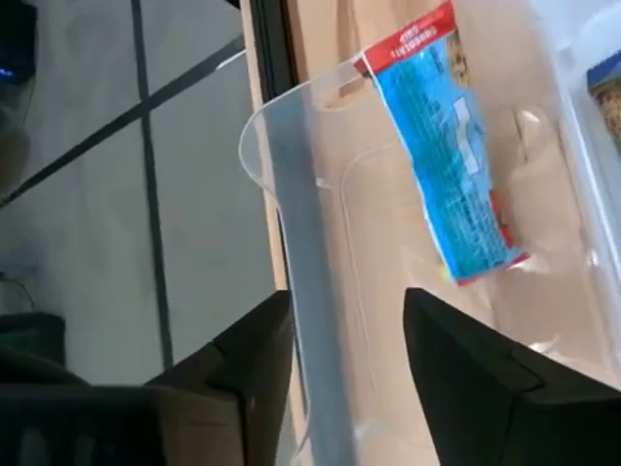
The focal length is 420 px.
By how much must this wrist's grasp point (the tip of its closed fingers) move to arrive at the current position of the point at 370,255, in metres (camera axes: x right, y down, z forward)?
(0.024, -0.007, 0.138)

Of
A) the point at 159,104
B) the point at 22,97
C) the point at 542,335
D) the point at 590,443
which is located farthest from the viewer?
the point at 22,97

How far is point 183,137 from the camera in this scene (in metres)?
1.654

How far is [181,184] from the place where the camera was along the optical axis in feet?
5.364

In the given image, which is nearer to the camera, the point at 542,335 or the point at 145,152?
the point at 542,335

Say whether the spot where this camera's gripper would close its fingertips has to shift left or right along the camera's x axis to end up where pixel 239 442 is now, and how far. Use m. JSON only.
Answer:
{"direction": "left", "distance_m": 0.021}

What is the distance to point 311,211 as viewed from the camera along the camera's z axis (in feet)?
0.863

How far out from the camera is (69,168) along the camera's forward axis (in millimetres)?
2171

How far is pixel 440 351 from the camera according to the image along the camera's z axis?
8.1 centimetres

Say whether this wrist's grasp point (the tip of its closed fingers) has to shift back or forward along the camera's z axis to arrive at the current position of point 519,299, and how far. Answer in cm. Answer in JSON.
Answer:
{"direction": "forward", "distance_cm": 8.8}

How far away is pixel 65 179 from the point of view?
2191mm

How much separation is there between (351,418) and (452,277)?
0.112 meters

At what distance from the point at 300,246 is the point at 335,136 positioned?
73 mm

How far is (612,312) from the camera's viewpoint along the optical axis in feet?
0.572

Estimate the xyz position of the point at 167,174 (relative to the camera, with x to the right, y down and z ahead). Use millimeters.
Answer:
(-577, -237, 1693)

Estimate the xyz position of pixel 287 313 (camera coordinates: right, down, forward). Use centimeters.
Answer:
(-0.5, 1.8, 9.1)

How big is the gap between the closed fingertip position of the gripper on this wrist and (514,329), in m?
0.126

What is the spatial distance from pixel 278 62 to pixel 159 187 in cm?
155.0

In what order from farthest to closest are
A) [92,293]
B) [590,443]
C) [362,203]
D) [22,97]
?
[22,97], [92,293], [362,203], [590,443]

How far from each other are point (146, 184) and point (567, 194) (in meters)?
1.787

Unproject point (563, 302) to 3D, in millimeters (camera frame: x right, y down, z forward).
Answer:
(115, 31, 187)

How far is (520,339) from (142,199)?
5.856 ft

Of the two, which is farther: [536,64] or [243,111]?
[243,111]

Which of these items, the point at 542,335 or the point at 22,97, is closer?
the point at 542,335

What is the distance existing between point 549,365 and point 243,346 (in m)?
0.050

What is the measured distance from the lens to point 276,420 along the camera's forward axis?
82mm

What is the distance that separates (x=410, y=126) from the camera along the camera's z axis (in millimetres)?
165
